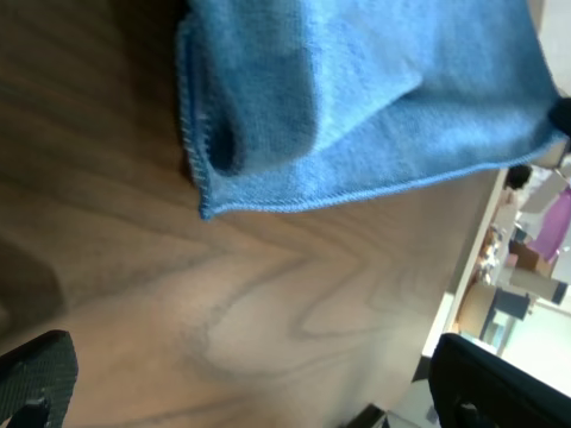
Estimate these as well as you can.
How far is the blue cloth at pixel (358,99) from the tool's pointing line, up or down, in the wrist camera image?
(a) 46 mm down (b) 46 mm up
b

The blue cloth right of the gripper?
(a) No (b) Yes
b

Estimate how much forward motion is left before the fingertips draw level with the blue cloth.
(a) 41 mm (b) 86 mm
b

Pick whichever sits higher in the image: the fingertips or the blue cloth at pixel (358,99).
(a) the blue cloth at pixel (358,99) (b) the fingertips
a

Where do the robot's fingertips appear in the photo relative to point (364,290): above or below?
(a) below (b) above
a

